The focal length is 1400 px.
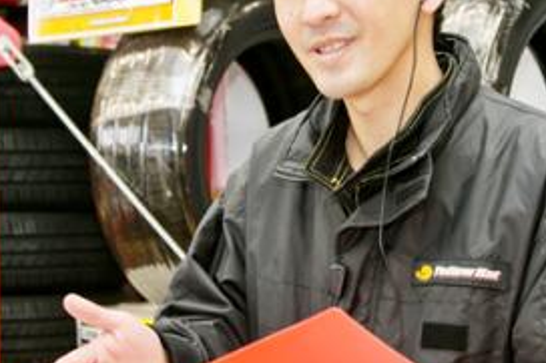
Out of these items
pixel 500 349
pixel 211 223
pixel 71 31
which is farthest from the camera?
pixel 71 31

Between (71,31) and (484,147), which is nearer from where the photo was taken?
(484,147)

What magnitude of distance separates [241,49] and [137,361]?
1700mm

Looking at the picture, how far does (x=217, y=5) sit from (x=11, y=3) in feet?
1.90

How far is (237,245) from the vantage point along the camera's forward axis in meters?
2.06

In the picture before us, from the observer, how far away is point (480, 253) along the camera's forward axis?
71.4 inches

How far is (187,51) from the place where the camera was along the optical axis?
134 inches

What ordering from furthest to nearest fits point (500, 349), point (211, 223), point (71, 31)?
point (71, 31) > point (211, 223) > point (500, 349)

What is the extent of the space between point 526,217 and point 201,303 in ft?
1.67

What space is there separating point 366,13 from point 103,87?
65.2 inches

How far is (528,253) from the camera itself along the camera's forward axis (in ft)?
5.90

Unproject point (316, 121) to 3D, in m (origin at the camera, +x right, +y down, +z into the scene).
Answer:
(0.06, -0.09, 2.07)

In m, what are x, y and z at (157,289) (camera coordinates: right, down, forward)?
(-0.29, 0.27, 3.53)

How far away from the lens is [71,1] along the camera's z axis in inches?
133

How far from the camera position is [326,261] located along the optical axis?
6.39ft

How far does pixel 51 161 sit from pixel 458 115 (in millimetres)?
2386

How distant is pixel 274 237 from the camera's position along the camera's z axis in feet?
6.56

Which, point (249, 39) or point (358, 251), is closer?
point (358, 251)

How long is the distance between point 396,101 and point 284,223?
9.3 inches

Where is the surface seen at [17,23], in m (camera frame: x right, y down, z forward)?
(-0.76, -0.47, 4.16)

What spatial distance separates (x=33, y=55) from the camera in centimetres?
421

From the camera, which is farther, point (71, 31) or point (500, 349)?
point (71, 31)

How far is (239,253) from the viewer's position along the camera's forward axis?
206 centimetres
